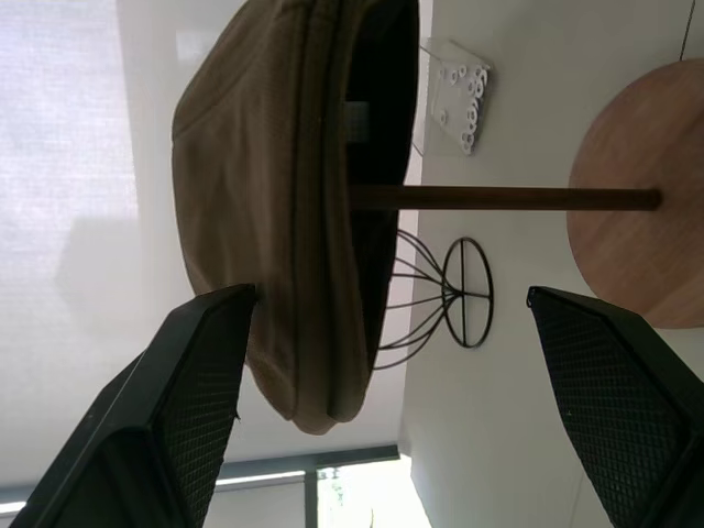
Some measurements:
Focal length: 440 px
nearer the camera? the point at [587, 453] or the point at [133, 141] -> the point at [587, 453]
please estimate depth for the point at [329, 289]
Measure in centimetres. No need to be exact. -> ~10cm
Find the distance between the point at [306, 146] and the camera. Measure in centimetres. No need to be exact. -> ~9cm
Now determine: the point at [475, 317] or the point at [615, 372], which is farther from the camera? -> the point at [475, 317]
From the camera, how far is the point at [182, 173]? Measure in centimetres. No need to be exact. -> ~15cm
